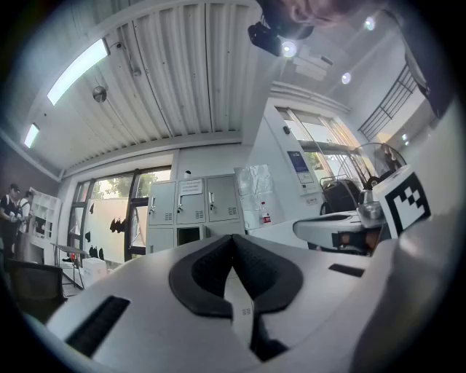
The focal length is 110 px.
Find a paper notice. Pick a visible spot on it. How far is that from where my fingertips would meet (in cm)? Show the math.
Where the fingertips would meet: at (239, 234), depth ≈ 11.0 cm
Paper notice: at (191, 187), depth ≈ 103.0 cm
Ahead = object depth − fingertip depth = 103.0 − 11.0 = 92.0 cm
Right of the fingertips ≈ -40.2 cm
Down from the fingertips ≈ -2.1 cm
Total distance = √(ahead² + right² + down²) = √(92.0² + (-40.2)² + (-2.1)²) = 100.4 cm
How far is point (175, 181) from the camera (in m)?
1.052
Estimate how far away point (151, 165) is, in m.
1.891
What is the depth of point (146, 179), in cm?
190.1
